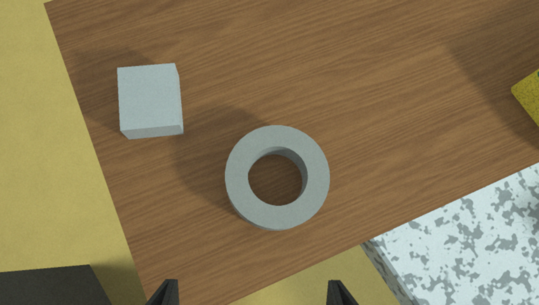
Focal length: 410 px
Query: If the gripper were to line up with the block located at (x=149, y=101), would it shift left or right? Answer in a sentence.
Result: Relative to the end effector, the block located at (x=149, y=101) falls on the left.
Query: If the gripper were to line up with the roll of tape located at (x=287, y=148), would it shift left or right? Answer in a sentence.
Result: Relative to the end effector, the roll of tape falls on the right.
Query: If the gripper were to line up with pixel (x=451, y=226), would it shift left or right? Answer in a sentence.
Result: Relative to the end effector, pixel (x=451, y=226) falls on the right.
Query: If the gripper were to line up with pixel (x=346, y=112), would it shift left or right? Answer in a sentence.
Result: Relative to the end effector, pixel (x=346, y=112) falls on the right.
